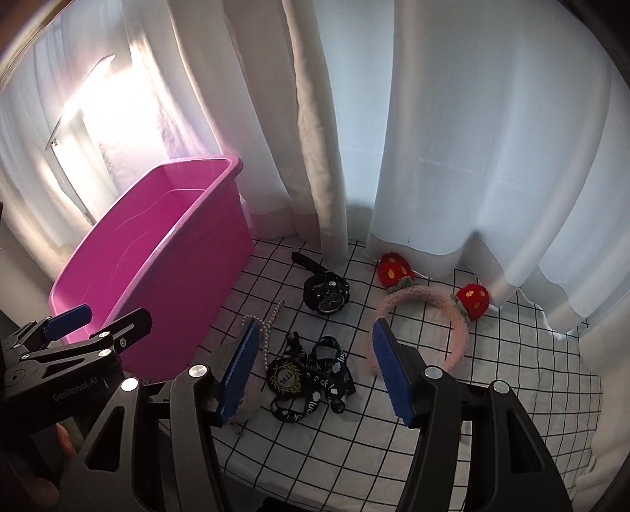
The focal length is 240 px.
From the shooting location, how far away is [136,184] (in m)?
0.353

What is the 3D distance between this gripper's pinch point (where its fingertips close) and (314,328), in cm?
22.9

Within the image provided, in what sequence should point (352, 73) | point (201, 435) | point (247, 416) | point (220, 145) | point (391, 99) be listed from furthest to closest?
point (220, 145)
point (247, 416)
point (352, 73)
point (391, 99)
point (201, 435)

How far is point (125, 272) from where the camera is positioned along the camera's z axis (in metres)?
0.370

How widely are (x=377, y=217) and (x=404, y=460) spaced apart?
33.5 centimetres

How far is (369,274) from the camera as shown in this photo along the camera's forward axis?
39.7 cm

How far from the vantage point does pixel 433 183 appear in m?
0.230

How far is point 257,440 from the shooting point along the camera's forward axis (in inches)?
10.10

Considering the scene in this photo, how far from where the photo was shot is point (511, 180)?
0.713 feet

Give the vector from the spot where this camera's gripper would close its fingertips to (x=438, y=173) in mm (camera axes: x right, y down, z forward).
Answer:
(127, -136, 89)

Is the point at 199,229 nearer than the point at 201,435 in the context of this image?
No

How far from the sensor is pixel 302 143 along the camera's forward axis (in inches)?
11.05

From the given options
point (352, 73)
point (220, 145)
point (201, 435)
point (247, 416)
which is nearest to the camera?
point (201, 435)

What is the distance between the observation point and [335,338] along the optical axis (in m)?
0.339

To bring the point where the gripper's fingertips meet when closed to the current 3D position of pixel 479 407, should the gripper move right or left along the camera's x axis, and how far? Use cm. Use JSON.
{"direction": "right", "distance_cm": 5.4}

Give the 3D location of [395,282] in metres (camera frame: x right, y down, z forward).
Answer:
(0.117, 0.022, 0.348)

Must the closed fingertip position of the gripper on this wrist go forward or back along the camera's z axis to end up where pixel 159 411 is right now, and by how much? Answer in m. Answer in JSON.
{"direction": "back", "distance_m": 0.070}

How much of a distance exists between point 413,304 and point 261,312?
241 millimetres

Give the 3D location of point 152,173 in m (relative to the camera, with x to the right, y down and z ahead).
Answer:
(-0.327, -0.188, 0.376)

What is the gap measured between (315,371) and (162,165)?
0.464m

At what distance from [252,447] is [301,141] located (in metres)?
0.410

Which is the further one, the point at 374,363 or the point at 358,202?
the point at 358,202

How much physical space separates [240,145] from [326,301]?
262mm

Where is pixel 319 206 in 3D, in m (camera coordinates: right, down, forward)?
(0.004, -0.085, 0.329)

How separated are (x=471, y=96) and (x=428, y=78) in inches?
1.98

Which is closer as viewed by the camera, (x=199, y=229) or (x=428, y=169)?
(x=428, y=169)

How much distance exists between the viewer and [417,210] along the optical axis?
267 millimetres
